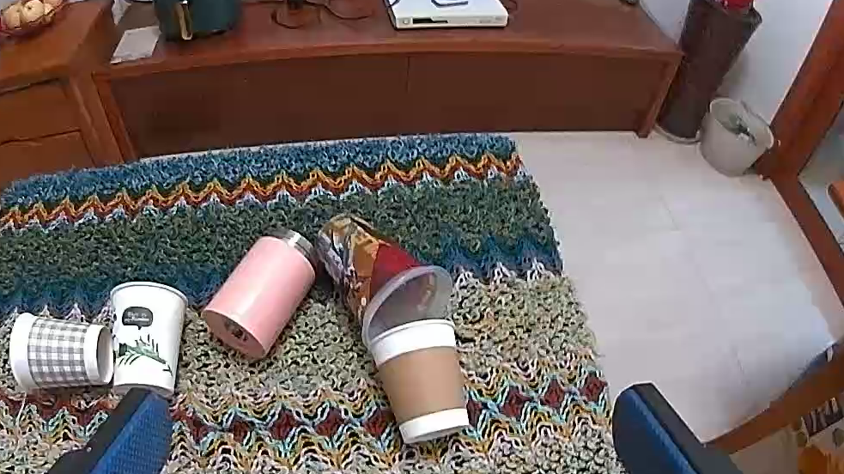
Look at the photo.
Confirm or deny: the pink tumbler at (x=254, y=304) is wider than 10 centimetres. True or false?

False

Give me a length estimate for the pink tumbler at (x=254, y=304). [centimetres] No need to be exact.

12 centimetres

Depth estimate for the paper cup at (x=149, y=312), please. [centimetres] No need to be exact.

41 centimetres

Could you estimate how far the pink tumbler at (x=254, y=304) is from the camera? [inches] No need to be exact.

17 inches

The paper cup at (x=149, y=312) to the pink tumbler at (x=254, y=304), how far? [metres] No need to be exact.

0.09 metres

